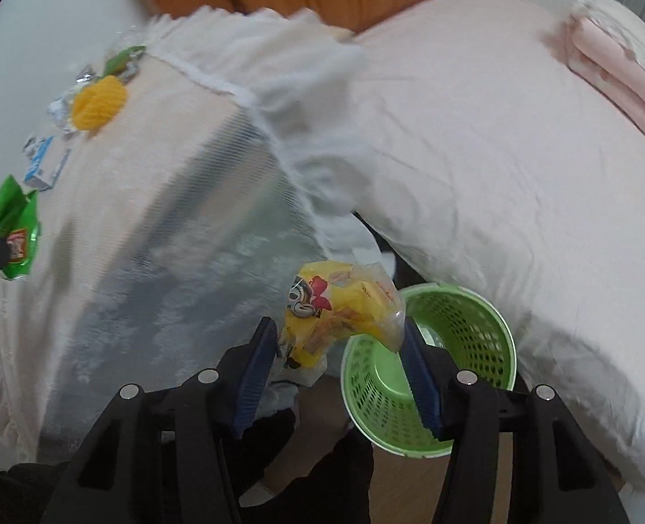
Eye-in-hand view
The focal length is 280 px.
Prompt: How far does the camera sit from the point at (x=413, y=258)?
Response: 49.2 cm

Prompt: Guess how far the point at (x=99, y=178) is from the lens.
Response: 18.7 cm

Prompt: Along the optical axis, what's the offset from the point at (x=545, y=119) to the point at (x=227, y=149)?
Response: -27.1 cm

